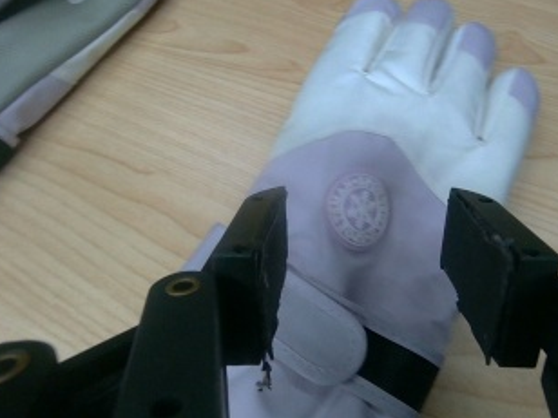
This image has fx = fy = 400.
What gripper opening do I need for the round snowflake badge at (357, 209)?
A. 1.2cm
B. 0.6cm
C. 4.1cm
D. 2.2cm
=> D.
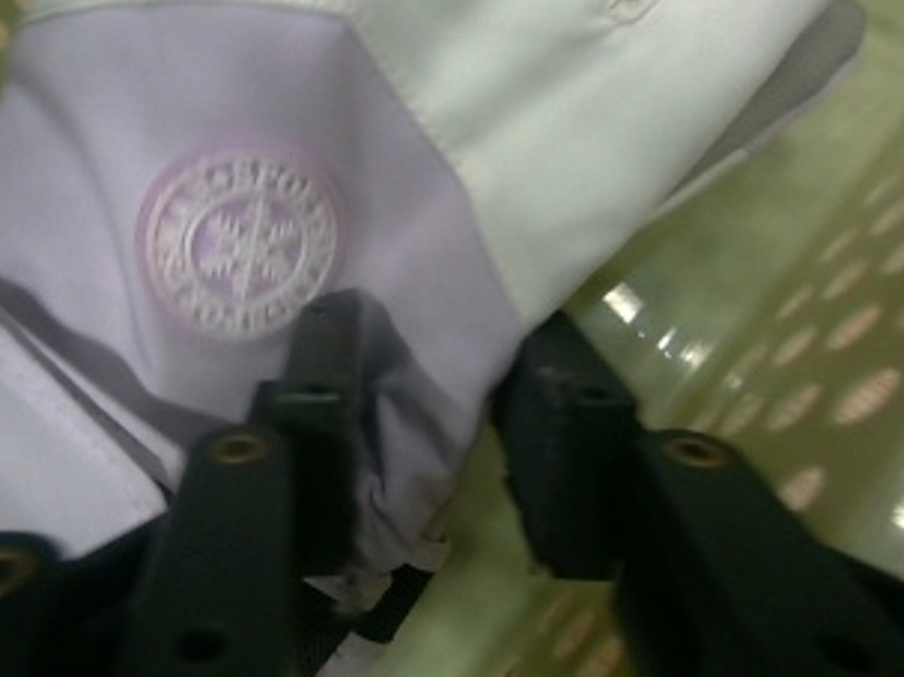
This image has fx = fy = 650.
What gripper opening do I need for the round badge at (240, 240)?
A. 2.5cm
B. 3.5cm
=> A.
